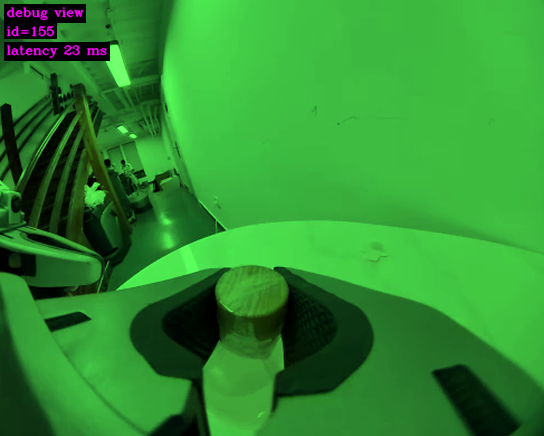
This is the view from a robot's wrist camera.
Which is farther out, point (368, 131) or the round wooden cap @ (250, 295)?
point (368, 131)
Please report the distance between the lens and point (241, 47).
approx. 37.5 centimeters
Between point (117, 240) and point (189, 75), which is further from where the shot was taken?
point (117, 240)
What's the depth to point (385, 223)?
approx. 32.8 centimeters
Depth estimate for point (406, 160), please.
approx. 24.1 centimeters
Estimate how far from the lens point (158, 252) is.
approx. 178.5 centimeters
